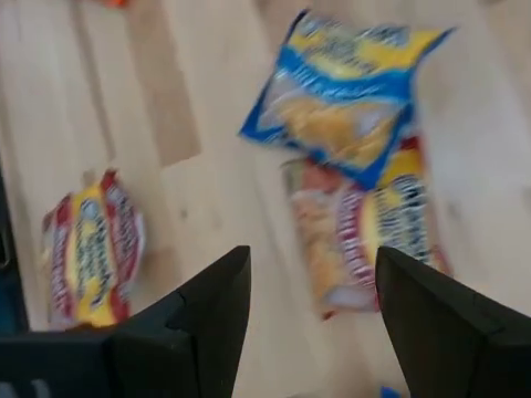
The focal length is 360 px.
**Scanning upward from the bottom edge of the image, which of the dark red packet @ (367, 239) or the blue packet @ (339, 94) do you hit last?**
the blue packet

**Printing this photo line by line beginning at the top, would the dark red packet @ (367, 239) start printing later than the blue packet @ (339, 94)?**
yes

